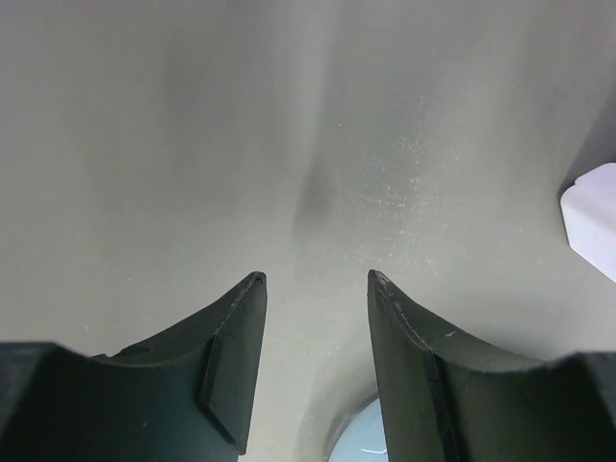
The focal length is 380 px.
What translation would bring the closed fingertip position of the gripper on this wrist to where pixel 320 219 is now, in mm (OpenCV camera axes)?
(2, -25, 30)

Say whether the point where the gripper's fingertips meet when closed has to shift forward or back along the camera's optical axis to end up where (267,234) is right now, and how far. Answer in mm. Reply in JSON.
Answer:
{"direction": "forward", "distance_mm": 31}

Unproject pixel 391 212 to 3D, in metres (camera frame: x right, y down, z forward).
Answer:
(0.037, -0.009, 0.180)

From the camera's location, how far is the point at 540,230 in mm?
192

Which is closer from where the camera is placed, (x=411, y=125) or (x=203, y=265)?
(x=411, y=125)

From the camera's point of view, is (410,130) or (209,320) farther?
(410,130)

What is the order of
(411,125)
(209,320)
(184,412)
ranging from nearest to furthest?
1. (184,412)
2. (209,320)
3. (411,125)

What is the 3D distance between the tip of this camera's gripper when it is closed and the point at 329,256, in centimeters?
4.1

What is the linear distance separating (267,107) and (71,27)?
7.5 cm

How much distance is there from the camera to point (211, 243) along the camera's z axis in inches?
7.09

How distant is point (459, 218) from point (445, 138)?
0.042 m

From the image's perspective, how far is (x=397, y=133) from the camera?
16.3cm

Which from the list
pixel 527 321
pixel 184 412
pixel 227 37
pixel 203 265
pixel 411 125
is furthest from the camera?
pixel 527 321

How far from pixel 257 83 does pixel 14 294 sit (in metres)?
0.157

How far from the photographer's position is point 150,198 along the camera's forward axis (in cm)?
16.7

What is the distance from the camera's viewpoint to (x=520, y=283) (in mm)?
207

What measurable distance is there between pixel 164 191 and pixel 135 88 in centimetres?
4.3

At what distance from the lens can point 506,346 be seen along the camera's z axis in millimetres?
229

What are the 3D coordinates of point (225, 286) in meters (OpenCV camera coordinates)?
(-0.044, 0.028, 0.192)

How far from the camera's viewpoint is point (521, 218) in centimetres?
18.8

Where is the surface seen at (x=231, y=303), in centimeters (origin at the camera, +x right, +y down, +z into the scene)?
(-2.3, 2.0, 10.7)

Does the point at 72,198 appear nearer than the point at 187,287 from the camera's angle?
Yes

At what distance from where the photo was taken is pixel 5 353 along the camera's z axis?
0.034 m

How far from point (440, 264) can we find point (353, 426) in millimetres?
115

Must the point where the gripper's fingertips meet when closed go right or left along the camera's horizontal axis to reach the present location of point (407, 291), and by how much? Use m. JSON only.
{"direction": "right", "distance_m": 0.050}

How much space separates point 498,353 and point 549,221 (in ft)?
0.493

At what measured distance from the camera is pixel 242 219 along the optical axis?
0.577 ft
